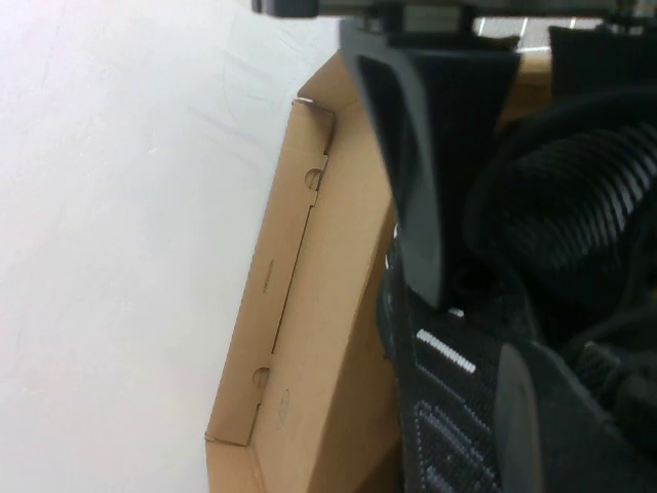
Prompt: Along the camera's depth axis, how much farther is point (90, 305) than point (347, 364)?
Response: About 0.098 metres further away.

Prompt: Along the camera's depth axis, how much farther is point (55, 317) than point (643, 462)?
Response: About 0.390 metres further away.

Prompt: Length of the straight line joining point (172, 407) and the box wall seen at (298, 340)?
Response: That's roughly 0.137 metres.

Prompt: What depth does the camera see the box wall seen at (298, 340) at?
Response: Roughly 0.493 metres.

Prompt: Estimate the camera's range to point (172, 407).
Response: Depth: 0.544 metres.

